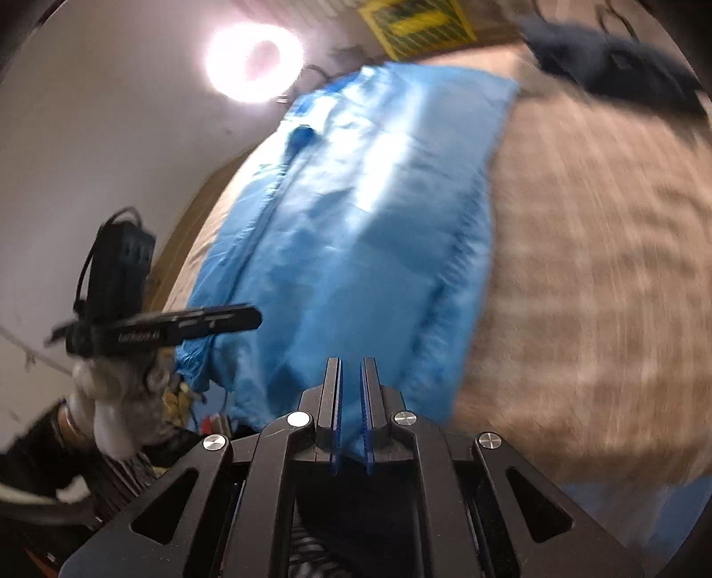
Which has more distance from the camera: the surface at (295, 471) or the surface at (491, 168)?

The surface at (491, 168)

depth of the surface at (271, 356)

~24.7 cm

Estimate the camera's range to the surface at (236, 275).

~34.1 cm

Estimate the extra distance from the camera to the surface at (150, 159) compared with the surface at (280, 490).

~180.9 cm

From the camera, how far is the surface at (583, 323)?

~13.1 cm

